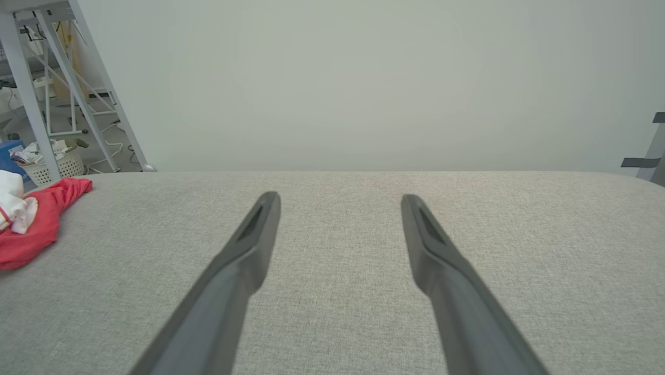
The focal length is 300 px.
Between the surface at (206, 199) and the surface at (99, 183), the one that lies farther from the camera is the surface at (99, 183).
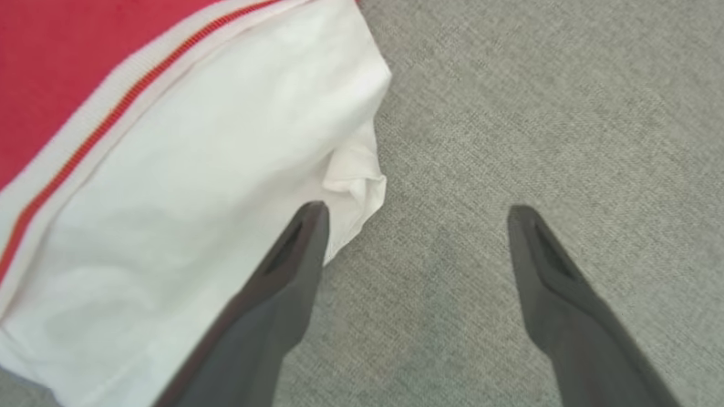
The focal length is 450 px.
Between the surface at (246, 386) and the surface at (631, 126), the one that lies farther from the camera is the surface at (631, 126).
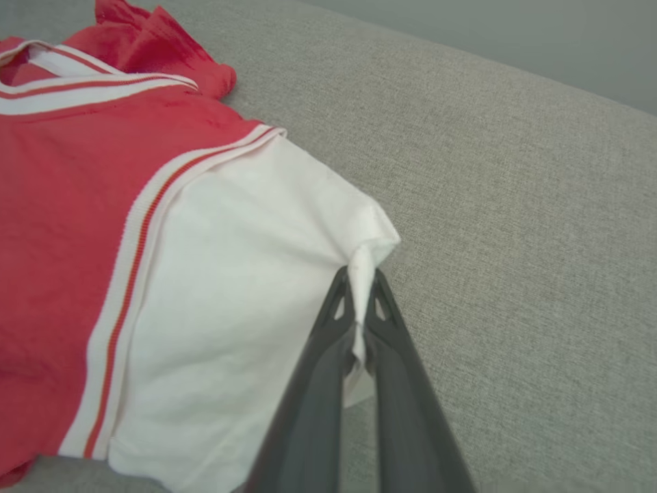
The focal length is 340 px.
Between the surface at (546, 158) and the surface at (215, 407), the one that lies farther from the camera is the surface at (546, 158).
